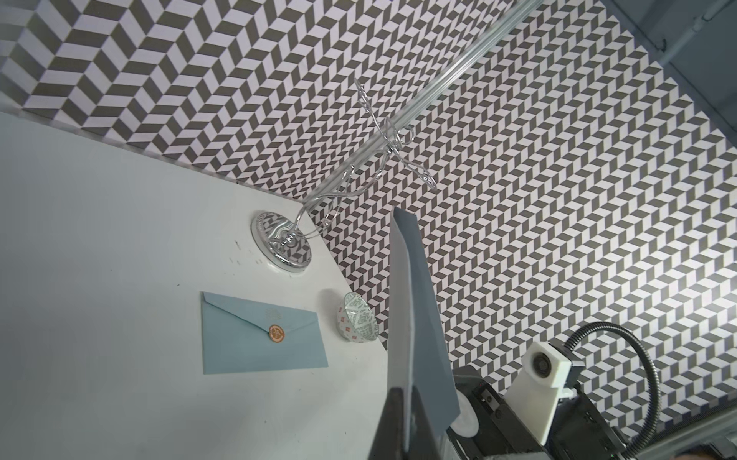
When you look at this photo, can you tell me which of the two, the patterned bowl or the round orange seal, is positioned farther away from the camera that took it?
the patterned bowl
